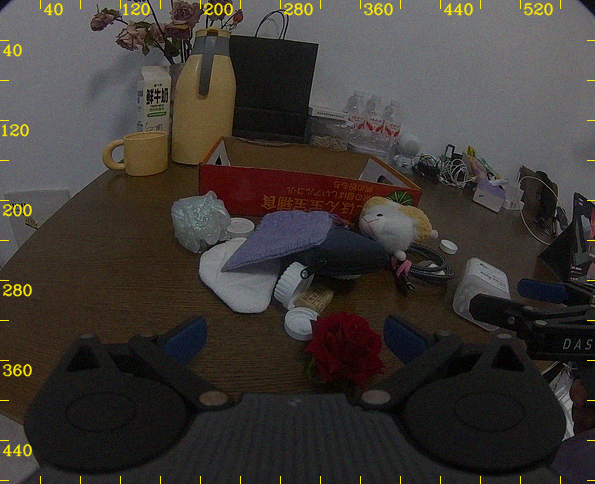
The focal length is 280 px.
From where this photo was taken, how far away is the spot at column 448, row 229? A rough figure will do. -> 48 centimeters
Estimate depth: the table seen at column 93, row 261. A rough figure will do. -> 25 centimeters
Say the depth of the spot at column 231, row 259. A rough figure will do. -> 25 centimeters
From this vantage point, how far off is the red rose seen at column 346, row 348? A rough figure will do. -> 17 centimeters
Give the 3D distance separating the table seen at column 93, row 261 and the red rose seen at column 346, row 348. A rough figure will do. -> 27 centimeters
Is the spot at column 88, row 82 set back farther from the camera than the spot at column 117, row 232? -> yep
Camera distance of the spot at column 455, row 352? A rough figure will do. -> 8 centimeters
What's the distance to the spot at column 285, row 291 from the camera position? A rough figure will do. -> 22 centimeters
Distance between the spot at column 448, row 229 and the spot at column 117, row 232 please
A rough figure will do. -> 55 centimeters
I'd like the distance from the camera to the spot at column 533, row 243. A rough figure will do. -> 52 centimeters
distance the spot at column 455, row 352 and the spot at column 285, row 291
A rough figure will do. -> 15 centimeters
